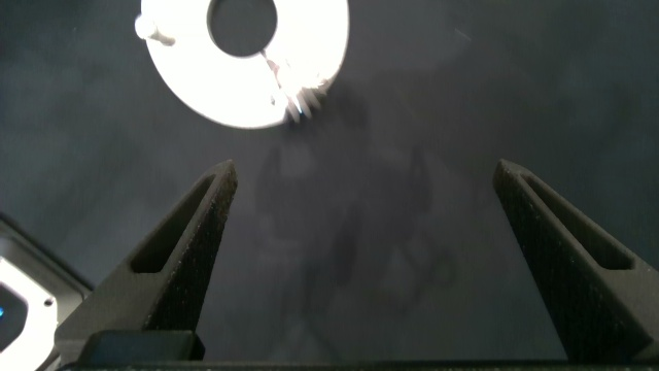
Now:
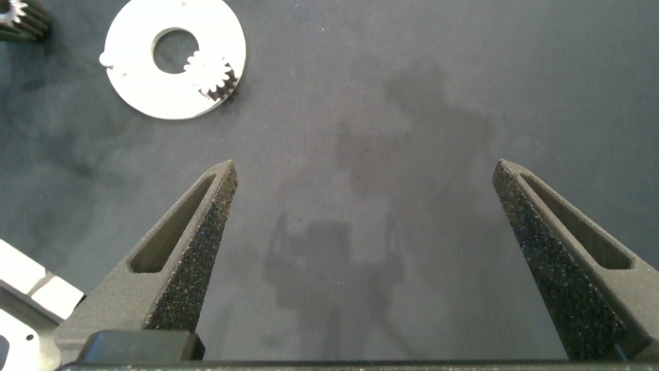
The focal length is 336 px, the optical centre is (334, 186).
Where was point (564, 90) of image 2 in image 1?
out of view
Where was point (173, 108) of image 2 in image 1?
[229, 110]
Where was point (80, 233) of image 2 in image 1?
[101, 231]
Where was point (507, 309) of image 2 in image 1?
out of view
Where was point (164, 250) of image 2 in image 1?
on the gripper
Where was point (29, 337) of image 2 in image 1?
[47, 302]
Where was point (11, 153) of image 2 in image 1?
[16, 113]
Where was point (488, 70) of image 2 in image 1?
out of view
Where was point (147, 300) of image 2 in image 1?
on the gripper
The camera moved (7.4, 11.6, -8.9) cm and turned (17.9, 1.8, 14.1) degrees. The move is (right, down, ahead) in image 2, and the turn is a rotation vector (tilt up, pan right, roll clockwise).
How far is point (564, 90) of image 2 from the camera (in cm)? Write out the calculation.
Same point in image 1: out of view, so can't triangulate
Depth ≈ 34.2 cm
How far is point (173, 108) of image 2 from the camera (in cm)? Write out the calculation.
Same point in image 1: (229, 110)
Lens distortion: small
With the camera's turn undone = (229, 110) rotated by (-17.9, -1.8, -14.1) degrees = (216, 244)
Shift in y = 244 − 108 = 136 px
Pixels from centre = 244 − 186 = 58 px
Depth = (focal length × move down − pixels from centre × move ahead) / shift = (336 × 11.6 − 58 × (-8.9)) / 136 = (3897.6 − (-516.2)) / 136 = 4413.8 / 136 = 32.5 cm
